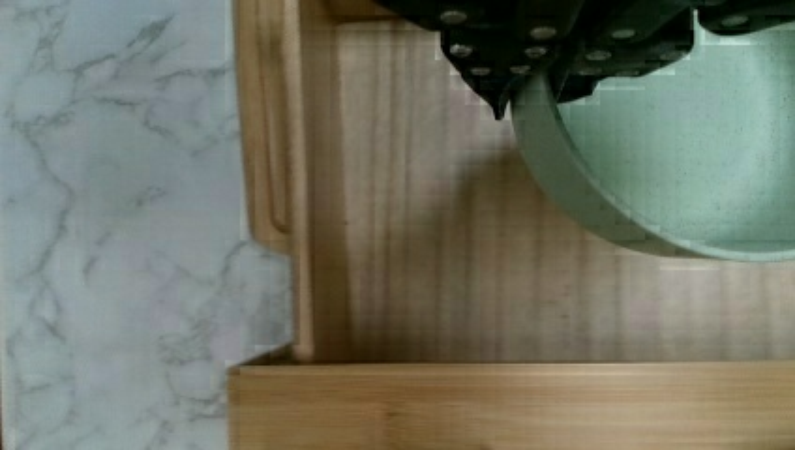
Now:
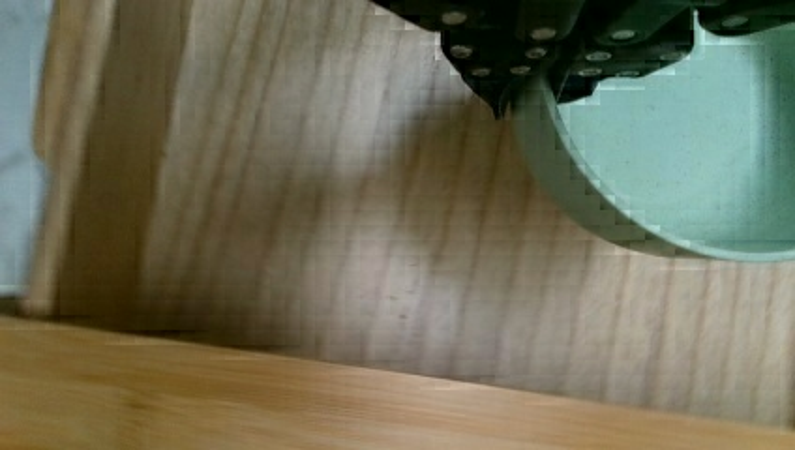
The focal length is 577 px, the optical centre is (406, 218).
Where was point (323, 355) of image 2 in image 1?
[504, 358]
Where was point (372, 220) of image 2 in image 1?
[519, 239]
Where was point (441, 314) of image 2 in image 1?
[597, 307]
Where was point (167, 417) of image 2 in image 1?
[414, 419]
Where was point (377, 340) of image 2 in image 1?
[547, 339]
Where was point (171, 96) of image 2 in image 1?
[343, 177]
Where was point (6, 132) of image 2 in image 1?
[226, 229]
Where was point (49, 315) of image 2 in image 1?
[313, 360]
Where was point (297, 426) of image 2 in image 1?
[507, 414]
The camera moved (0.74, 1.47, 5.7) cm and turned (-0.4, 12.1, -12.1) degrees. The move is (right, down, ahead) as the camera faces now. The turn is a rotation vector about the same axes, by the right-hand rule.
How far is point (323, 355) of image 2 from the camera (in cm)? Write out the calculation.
In image 1: (504, 358)
Lens distortion: small
With the camera's turn undone = (504, 358) rotated by (0.4, -12.1, 12.1) degrees = (351, 357)
Disparity in x = 351 - 323 = 28 px
Pixels from centre = 351 - 406 = -55 px
Depth = (focal length × move right - pixels from centre × move ahead) / disparity = (577 × 0.74 - (-55) × 5.7) / 28 = (426.98 - (-313.5)) / 28 = 740.48 / 28 = 26.4 cm
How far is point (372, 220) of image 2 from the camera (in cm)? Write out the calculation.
In image 1: (519, 239)
Lens distortion: small
With the camera's turn undone = (519, 239) rotated by (0.4, -12.1, 12.1) degrees = (390, 245)
Disparity in y = 245 - 220 = 25 px
Pixels from centre = 245 - 218 = 27 px
Depth = (focal length × move down - pixels from centre × move ahead) / disparity = (577 × 1.47 - 27 × 5.7) / 25 = (848.19 - 153.9) / 25 = 694.29 / 25 = 27.8 cm
